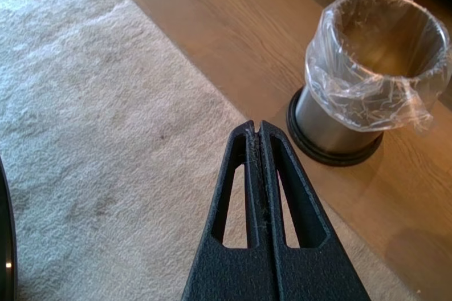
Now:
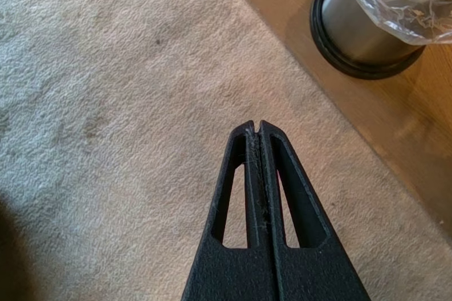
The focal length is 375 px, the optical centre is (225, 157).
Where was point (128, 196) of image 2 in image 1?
[129, 269]
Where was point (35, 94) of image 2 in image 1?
[54, 178]
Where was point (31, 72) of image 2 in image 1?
[53, 160]
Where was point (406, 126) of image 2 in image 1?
[375, 205]
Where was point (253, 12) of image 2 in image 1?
[240, 115]
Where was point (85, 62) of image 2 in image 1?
[100, 153]
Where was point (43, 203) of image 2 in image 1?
[49, 275]
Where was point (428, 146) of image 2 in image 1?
[396, 222]
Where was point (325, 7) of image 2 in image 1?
[297, 110]
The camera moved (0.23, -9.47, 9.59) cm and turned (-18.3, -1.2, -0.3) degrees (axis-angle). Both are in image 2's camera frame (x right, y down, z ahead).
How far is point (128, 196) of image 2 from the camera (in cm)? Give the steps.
Match in image 1: (129, 269)
Lens distortion: small
Corrected for the turn = (129, 269) rotated by (18.3, 1.2, 0.3) degrees = (141, 145)
Shift in y = 145 - 196 = -51 px
Pixels from centre = 145 - 157 = -12 px
Depth = (focal length * move down - pixels from centre * move ahead) / shift = (375 * (-9.47) - (-12) * 9.59) / (-51) = (-3551.25 - (-115.08)) / (-51) = -3436.17 / (-51) = 67.4 cm
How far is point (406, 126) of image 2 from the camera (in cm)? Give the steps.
Match in image 1: (375, 205)
Lens distortion: small
Corrected for the turn = (375, 205) rotated by (18.3, 1.2, 0.3) degrees = (386, 85)
Shift in y = 85 - 126 = -41 px
Pixels from centre = 85 - 157 = -72 px
Depth = (focal length * move down - pixels from centre * move ahead) / shift = (375 * (-9.47) - (-72) * 9.59) / (-41) = (-3551.25 - (-690.48)) / (-41) = -2860.77 / (-41) = 69.8 cm
